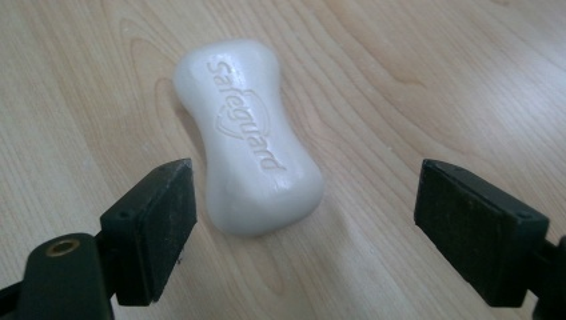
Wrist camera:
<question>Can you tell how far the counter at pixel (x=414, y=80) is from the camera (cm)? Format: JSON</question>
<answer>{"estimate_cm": 17.0}</answer>
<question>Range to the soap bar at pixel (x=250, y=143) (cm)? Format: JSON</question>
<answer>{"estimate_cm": 11.9}</answer>
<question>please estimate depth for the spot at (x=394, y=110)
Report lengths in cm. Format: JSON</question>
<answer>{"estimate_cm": 16.3}</answer>
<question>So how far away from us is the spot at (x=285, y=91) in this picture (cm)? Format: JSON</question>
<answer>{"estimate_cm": 16.0}</answer>
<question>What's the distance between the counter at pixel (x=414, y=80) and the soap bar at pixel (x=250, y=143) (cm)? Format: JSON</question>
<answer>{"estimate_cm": 11.1}</answer>
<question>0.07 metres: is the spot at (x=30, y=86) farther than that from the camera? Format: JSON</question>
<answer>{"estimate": true}</answer>
